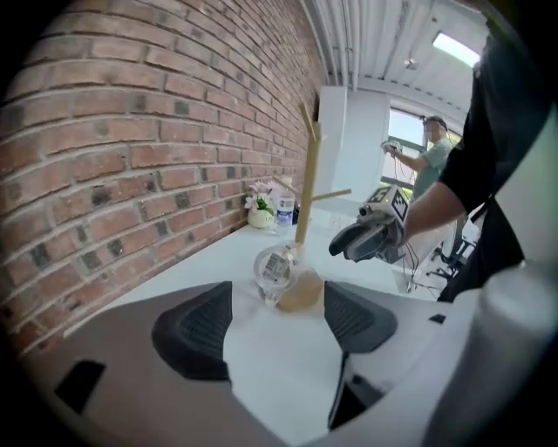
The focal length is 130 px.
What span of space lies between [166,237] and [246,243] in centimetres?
25.5

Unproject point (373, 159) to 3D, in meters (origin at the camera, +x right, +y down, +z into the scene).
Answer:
(1.756, -1.141, 2.017)

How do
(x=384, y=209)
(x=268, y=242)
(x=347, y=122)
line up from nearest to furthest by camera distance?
1. (x=384, y=209)
2. (x=268, y=242)
3. (x=347, y=122)

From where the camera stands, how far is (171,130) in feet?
0.718

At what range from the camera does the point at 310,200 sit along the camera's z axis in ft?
0.741

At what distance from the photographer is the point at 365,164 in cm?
209.0

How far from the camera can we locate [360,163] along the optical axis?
2115 mm

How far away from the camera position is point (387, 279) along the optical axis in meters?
0.326

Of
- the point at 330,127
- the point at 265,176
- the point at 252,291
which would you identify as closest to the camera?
the point at 252,291

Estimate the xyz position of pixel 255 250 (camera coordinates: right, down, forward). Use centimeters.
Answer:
(-8.1, 9.9, 42.9)

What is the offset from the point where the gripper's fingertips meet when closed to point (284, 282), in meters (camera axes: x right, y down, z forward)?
(-0.001, 0.028, 0.053)

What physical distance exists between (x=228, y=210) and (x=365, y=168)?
261.1 centimetres

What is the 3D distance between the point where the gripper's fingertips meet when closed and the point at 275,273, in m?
0.060

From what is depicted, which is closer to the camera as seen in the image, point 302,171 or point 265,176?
point 265,176

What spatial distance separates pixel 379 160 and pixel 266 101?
252.0cm

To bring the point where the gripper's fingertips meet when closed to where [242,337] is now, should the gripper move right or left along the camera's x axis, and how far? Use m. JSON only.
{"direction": "left", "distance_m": 0.073}

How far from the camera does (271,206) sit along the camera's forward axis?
0.521 metres

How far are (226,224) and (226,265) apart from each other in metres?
0.192

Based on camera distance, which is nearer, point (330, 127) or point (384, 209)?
point (384, 209)

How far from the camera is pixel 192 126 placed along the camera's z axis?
0.260 m

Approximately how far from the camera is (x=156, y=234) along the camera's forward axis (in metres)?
0.256

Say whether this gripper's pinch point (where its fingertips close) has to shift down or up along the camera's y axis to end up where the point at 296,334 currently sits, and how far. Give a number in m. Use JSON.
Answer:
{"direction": "down", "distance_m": 0.159}

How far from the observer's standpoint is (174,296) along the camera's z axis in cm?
5.5

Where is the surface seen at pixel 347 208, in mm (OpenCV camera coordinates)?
(774, -140, 1395)

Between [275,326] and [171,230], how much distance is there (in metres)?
0.342

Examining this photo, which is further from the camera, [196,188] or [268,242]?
[268,242]

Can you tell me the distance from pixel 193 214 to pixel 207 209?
0.049 m
